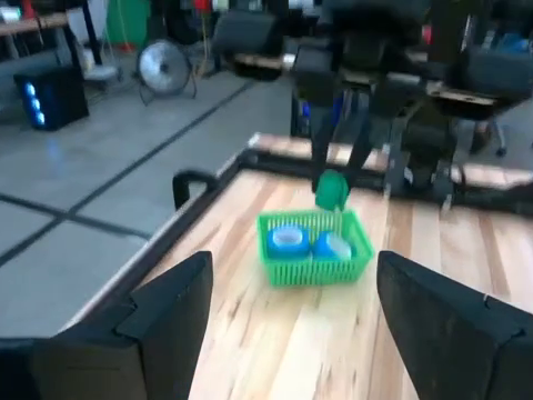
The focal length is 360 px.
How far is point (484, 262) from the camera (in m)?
0.540
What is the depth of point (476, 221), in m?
0.625
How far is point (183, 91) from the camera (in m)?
4.146
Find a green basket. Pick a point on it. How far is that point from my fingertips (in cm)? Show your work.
Where the fingertips would meet: at (297, 266), depth: about 11.0 cm
Green basket: at (308, 271), depth: about 48.5 cm
Ahead = object depth - fingertip depth = 48.5 - 11.0 = 37.5 cm
Right of the fingertips: about 4.9 cm
Down from the fingertips: about 7.3 cm
Straight-line distance = sqrt(ahead^2 + right^2 + down^2) = sqrt(37.5^2 + 4.9^2 + 7.3^2) = 38.5 cm
